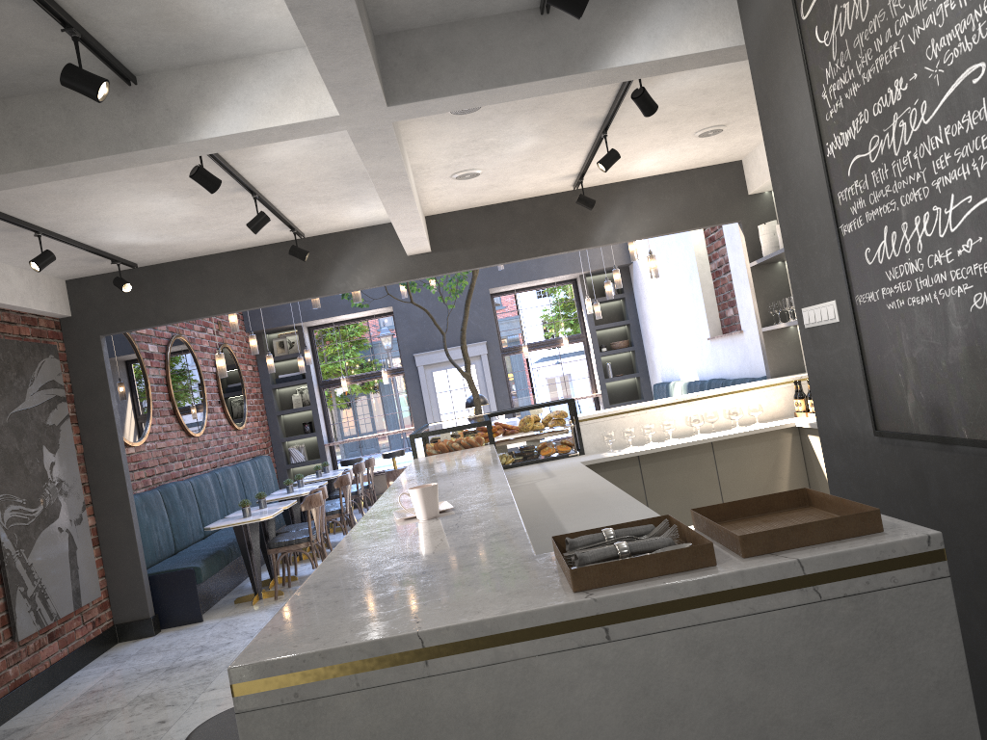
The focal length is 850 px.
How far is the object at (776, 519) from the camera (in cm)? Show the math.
Edges: (709, 537), (873, 507)
Physical span ≈ 29.6 cm
Span in pixels = √((873 - 709)² + (537 - 507)²) = 167 px
Distance = focal length · physical span / span in pixels = 850 · 29.6 / 167 = 150.7 cm
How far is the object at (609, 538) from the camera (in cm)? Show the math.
Edges: (565, 544), (654, 525)
Physical span ≈ 17.0 cm
Span in pixels = √((654 - 565)² + (544 - 525)²) = 91 px
Distance = focal length · physical span / span in pixels = 850 · 17.0 / 91 = 158.8 cm
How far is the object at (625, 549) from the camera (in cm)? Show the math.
Edges: (573, 560), (675, 539)
Physical span ≈ 18.3 cm
Span in pixels = √((675 - 573)² + (560 - 539)²) = 104 px
Distance = focal length · physical span / span in pixels = 850 · 18.3 / 104 = 149.6 cm
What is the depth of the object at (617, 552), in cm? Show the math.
Edges: (574, 559), (672, 539)
Physical span ≈ 18.1 cm
Span in pixels = √((672 - 574)² + (559 - 539)²) = 100 px
Distance = focal length · physical span / span in pixels = 850 · 18.1 / 100 = 153.9 cm
